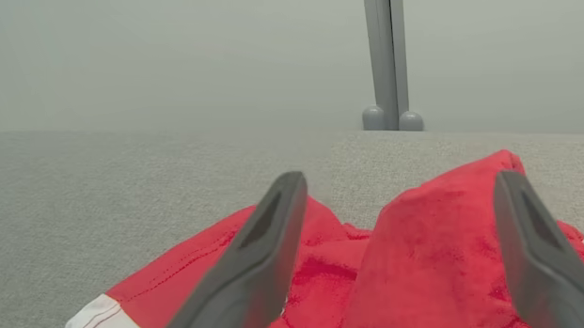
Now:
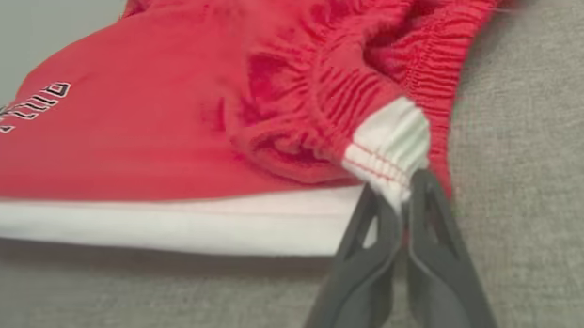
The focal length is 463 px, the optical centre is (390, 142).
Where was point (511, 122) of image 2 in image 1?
hidden
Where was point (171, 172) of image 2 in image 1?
hidden
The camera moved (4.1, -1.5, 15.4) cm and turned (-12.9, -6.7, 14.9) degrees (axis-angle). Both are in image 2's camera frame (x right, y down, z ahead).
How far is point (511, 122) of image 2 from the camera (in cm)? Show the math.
Match in image 1: hidden, so can't triangulate
Depth ≈ 14.3 cm
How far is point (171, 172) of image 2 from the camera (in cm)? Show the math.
Match in image 1: hidden, so can't triangulate
Depth ≈ 14.5 cm
